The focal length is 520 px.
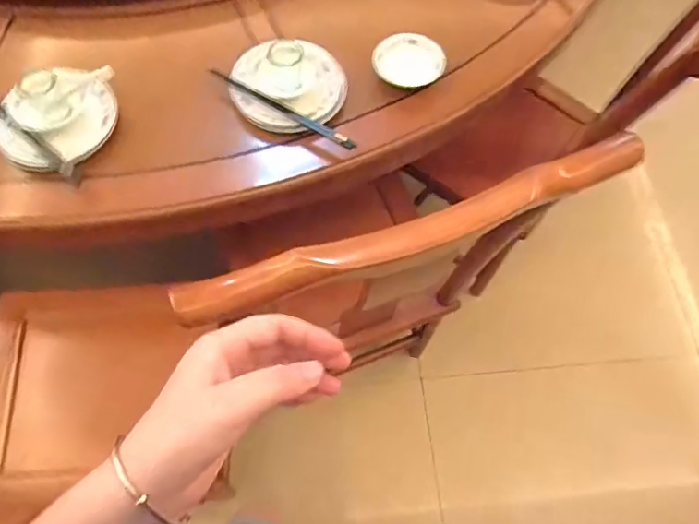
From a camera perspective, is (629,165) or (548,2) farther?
(548,2)

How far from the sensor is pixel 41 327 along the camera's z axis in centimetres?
99.1

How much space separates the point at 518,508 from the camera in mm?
1264

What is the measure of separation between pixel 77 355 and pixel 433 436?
85.0cm

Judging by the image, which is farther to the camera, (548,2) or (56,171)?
(548,2)

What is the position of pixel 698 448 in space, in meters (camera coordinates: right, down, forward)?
(0.811, 0.435, 1.219)

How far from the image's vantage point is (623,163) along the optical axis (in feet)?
1.768

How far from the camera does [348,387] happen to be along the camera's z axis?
142.0cm

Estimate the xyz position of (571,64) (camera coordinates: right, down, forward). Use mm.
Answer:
(593, -530, 1403)

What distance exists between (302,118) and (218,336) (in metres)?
0.519

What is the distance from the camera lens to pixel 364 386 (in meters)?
1.416

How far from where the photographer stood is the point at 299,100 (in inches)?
30.45

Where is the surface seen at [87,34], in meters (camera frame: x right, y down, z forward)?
(-0.432, -0.375, 0.863)

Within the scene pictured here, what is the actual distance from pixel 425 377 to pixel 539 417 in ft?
0.975

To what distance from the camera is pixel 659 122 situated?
1.873 meters

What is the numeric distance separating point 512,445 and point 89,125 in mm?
1162

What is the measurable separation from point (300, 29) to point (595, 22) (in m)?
0.860

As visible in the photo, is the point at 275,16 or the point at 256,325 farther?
the point at 275,16

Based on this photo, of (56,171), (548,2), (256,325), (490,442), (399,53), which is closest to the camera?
(256,325)

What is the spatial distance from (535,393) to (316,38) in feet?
3.242

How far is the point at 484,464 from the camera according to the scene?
130.8 cm

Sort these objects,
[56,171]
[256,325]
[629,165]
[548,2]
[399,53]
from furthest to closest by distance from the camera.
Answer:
[548,2] → [399,53] → [56,171] → [629,165] → [256,325]

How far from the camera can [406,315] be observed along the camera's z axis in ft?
3.399
